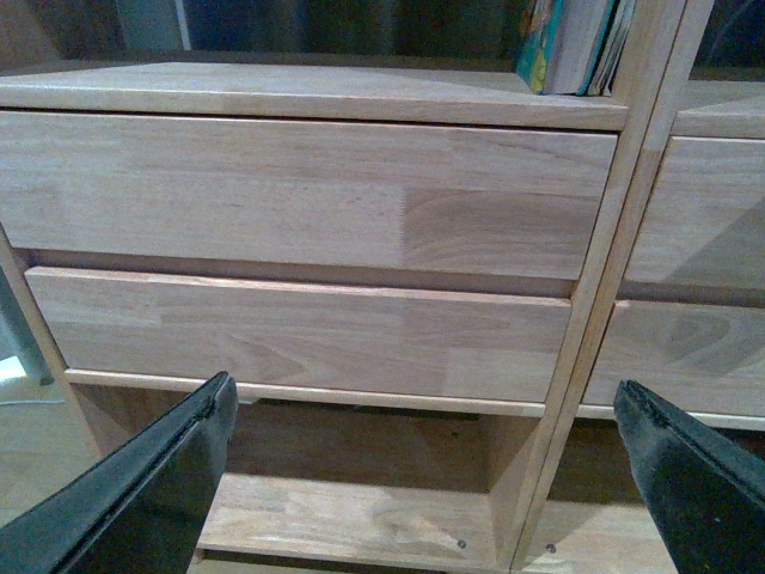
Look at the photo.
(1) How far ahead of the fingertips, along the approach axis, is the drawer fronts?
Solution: Approx. 0.315 m.
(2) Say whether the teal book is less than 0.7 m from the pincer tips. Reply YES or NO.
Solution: YES.
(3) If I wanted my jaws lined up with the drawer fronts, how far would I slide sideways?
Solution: Left 0.079 m.
